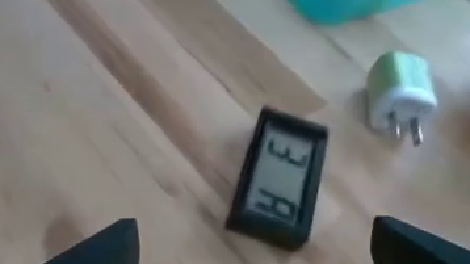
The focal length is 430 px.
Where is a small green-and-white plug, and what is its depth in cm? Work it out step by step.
Location: (401, 88)
Edge pixels: (386, 132), (416, 55)
Span in pixels = √((416 - 386)² + (132 - 55)²) = 83 px
Physical span ≈ 4.4 cm
Depth = focal length × physical span / span in pixels = 430 × 4.4 / 83 = 22.8 cm
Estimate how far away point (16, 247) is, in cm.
16.6
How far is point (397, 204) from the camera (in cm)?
21.4
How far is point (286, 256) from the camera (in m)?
0.19
